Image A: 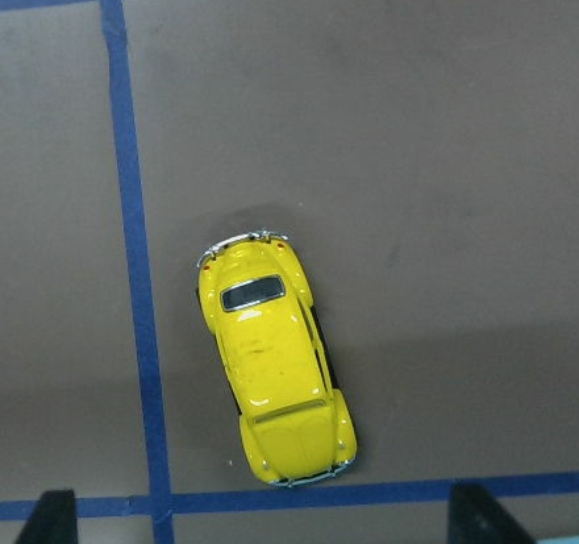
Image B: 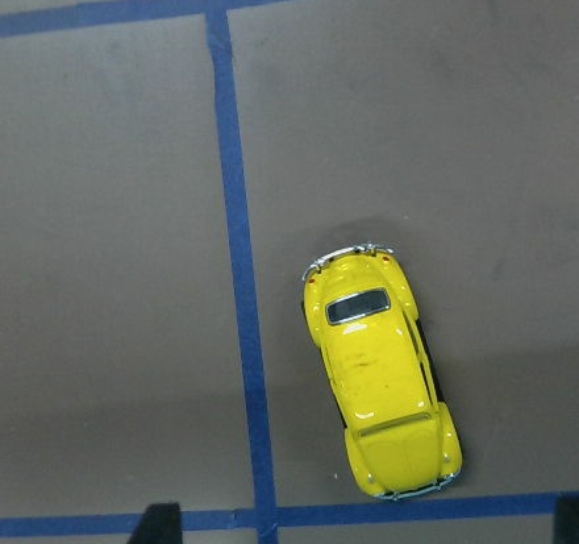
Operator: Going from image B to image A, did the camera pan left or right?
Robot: right
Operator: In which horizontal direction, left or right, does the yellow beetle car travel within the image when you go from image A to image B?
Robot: right
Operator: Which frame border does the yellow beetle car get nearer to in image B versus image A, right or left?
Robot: right
